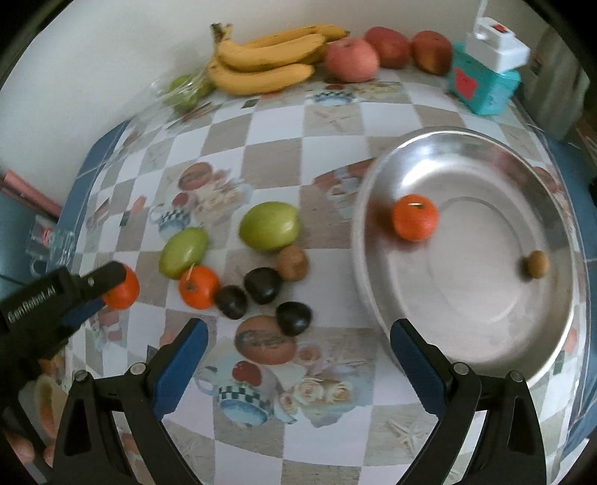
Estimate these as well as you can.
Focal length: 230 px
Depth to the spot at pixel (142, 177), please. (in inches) It's 10.6in away.
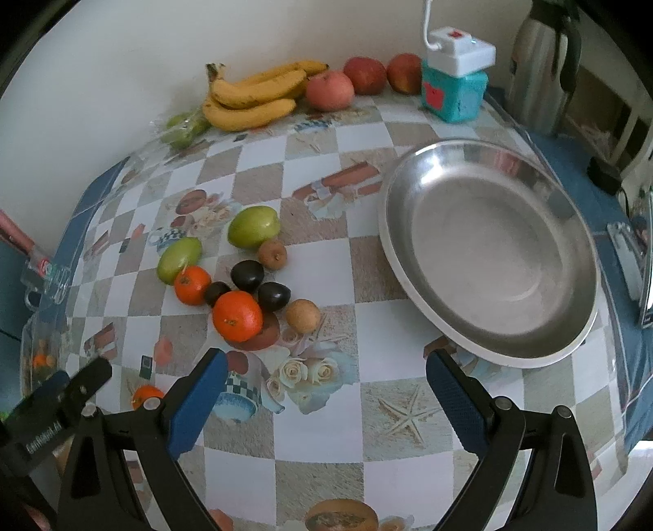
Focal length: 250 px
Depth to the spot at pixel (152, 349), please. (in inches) It's 8.1in away.
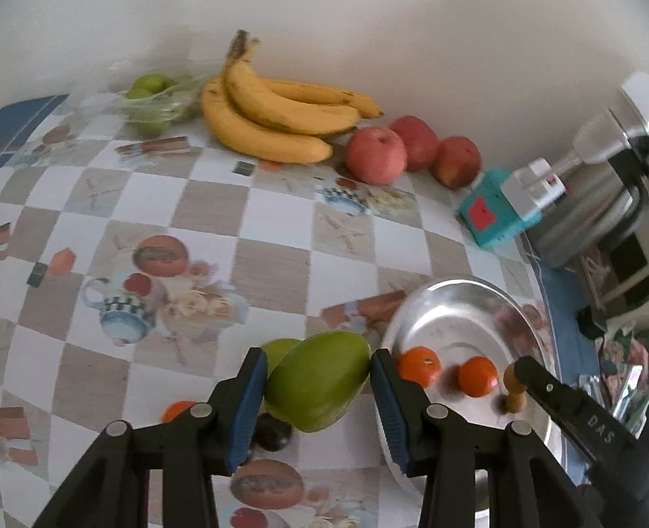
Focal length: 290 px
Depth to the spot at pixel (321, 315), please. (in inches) It's 9.3in away.
